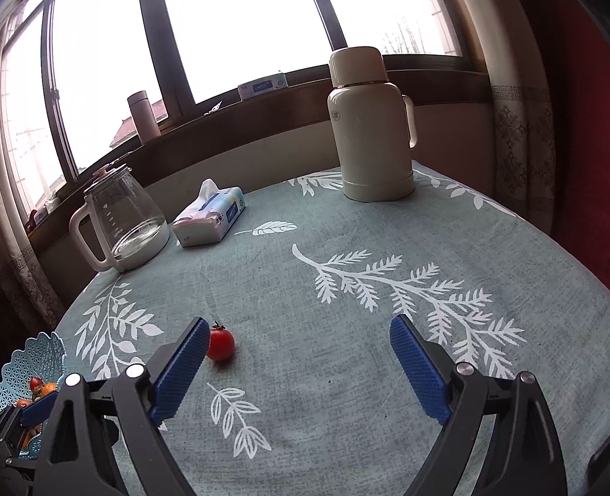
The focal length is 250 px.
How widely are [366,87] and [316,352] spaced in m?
0.33

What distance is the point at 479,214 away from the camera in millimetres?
265

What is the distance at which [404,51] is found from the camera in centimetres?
61.2

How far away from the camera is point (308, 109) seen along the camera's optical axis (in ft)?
1.88

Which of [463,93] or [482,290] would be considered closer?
[482,290]

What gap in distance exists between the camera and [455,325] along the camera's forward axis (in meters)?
0.16

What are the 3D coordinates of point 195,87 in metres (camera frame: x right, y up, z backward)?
(-0.348, 0.516, -0.623)

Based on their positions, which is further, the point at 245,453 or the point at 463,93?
the point at 463,93

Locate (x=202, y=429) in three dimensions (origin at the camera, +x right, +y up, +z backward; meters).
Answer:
(-0.076, -0.136, -0.138)

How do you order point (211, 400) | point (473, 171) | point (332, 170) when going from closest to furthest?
1. point (211, 400)
2. point (332, 170)
3. point (473, 171)

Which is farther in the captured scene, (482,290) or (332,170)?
(332,170)

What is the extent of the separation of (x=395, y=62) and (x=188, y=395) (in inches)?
37.24

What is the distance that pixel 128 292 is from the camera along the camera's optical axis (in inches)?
12.64

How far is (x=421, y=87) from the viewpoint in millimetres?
567

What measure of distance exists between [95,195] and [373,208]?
1.603ft

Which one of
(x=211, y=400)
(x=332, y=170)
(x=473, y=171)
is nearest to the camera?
(x=211, y=400)

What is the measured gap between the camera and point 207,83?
0.62 meters

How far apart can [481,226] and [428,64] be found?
2.454 ft

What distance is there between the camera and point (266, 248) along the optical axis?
0.32 meters

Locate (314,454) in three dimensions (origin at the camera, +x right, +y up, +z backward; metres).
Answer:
(0.007, -0.127, -0.114)

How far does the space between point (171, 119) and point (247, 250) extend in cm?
62.8

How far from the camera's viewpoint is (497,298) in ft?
0.54

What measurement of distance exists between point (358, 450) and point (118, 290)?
0.42m
